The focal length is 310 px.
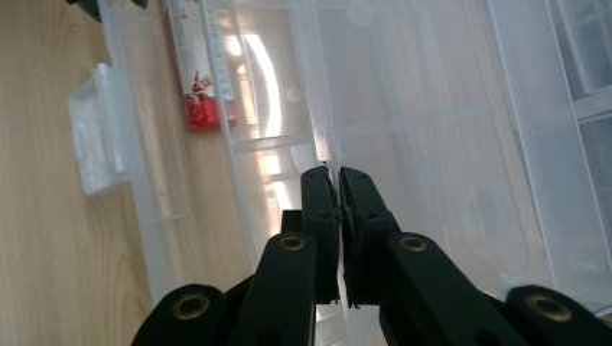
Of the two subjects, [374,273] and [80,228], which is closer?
[374,273]

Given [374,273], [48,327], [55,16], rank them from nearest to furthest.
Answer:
1. [374,273]
2. [48,327]
3. [55,16]

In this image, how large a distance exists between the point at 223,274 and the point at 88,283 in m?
0.099

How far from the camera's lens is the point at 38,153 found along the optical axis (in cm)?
23.4

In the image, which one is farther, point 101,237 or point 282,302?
point 101,237

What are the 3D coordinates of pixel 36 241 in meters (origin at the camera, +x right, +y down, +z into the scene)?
(-0.195, 0.049, 0.226)

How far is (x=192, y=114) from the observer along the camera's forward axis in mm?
265

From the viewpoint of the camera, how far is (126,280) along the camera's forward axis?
0.798 feet

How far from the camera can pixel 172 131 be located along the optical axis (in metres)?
0.265

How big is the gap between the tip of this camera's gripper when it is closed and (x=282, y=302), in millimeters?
60

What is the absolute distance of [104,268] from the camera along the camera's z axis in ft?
0.784

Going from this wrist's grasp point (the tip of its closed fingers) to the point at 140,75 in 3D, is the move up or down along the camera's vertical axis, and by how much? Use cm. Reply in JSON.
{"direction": "up", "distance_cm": 8.9}

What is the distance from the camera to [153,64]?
0.859 ft

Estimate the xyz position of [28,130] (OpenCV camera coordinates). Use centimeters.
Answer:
(-20.7, -3.3, 23.3)

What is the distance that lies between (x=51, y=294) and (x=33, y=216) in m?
0.058

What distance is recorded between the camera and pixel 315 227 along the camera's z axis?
0.255 feet

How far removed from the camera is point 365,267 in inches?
3.00

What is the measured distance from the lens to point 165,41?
268 millimetres

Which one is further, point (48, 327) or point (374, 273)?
point (48, 327)

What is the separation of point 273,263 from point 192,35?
0.253 m

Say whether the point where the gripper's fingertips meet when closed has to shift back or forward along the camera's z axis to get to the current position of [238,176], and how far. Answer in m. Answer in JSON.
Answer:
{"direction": "forward", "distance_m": 0.154}

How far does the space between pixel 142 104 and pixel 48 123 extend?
0.226ft

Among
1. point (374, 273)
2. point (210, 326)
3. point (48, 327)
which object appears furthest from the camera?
point (48, 327)

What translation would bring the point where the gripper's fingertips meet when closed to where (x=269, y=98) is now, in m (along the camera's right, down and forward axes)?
(-0.040, -0.074, 0.162)

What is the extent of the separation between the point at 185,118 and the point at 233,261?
130mm

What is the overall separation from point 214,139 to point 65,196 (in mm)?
120

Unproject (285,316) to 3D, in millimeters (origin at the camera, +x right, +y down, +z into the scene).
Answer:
(-3, 24, 52)
